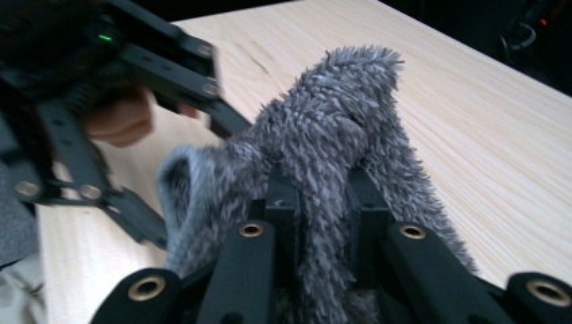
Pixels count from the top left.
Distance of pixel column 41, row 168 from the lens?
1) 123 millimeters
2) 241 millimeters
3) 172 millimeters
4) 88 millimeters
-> 1
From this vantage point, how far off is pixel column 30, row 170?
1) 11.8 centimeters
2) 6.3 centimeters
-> 1
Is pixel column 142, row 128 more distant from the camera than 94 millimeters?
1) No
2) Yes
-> 2
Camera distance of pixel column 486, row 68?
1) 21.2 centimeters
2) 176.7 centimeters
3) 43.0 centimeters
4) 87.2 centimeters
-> 3
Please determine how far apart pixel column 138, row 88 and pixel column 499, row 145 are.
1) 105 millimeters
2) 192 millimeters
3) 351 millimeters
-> 3
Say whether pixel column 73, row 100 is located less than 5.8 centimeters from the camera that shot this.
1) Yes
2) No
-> 2
